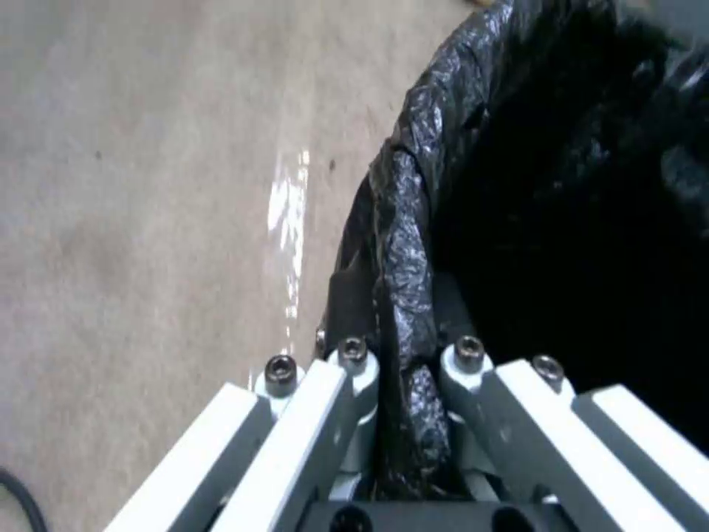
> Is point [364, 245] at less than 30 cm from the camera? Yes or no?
yes
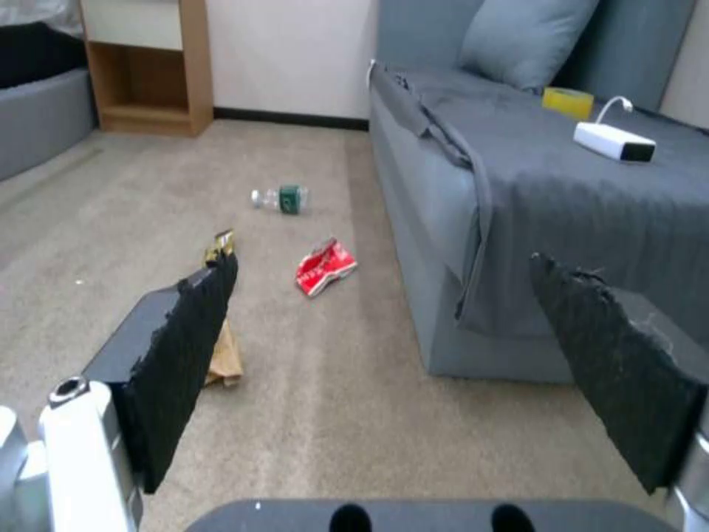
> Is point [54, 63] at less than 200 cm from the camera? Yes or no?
yes
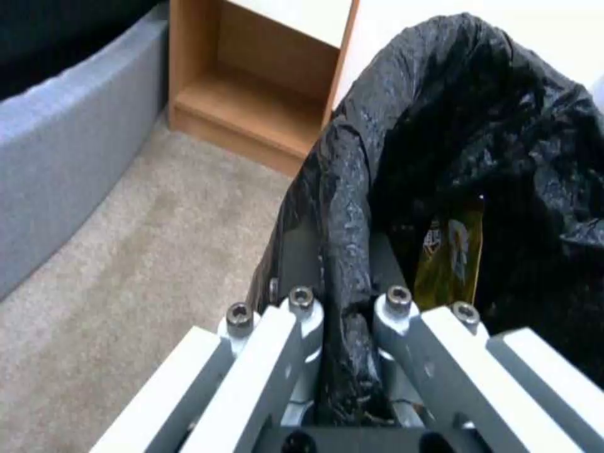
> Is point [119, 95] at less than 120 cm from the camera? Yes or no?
yes
